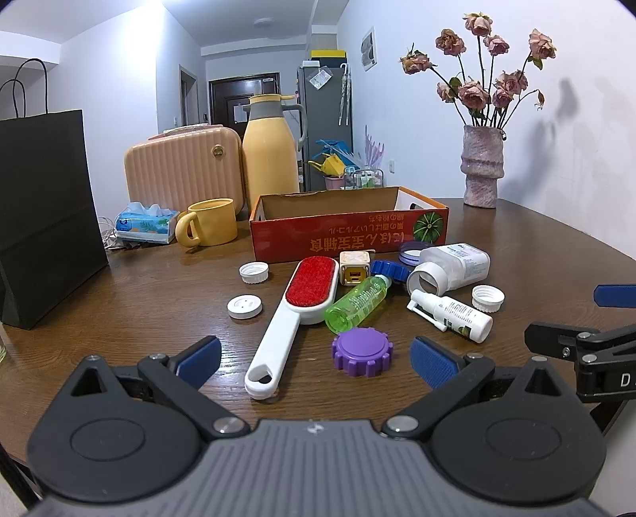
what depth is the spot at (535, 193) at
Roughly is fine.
75 centimetres

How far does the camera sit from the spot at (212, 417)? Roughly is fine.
6 centimetres

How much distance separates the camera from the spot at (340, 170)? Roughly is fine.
271 centimetres

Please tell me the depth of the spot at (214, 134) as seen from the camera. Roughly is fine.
62 centimetres

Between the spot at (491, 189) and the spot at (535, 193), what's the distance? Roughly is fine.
19 centimetres

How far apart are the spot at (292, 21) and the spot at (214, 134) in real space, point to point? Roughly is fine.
388 centimetres

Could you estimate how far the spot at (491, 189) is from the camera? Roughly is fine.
74 centimetres

